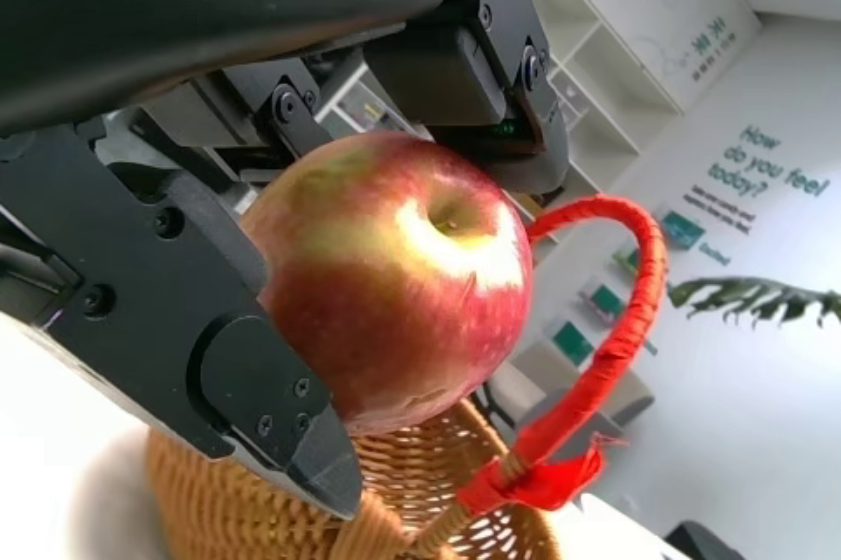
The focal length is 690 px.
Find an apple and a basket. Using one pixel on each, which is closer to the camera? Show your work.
Apple: pixel (393, 246), depth ≈ 13.0 cm
Basket: pixel (447, 527), depth ≈ 21.2 cm
Comparison: 13.0 < 21.2
Answer: apple
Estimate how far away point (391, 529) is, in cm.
21.9
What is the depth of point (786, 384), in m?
2.73
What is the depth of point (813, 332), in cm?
276.6
